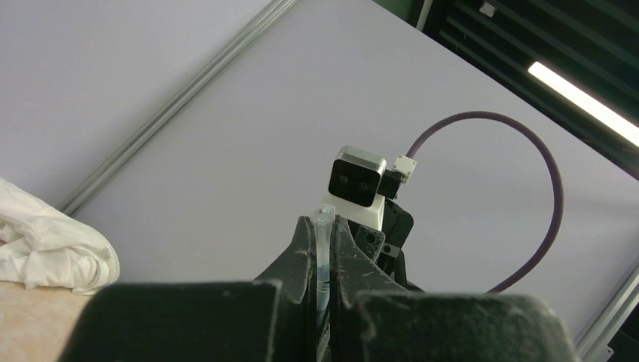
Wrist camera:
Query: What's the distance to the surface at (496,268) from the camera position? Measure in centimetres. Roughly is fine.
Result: 70 centimetres.
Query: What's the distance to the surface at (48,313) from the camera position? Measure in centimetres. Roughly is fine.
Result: 51 centimetres.
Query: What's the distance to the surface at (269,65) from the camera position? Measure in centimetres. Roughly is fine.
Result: 84 centimetres.
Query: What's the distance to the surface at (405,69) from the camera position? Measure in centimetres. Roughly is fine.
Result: 81 centimetres.
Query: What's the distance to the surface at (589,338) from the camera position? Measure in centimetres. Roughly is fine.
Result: 66 centimetres.
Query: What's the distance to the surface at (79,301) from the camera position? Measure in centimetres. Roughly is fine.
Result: 58 centimetres.
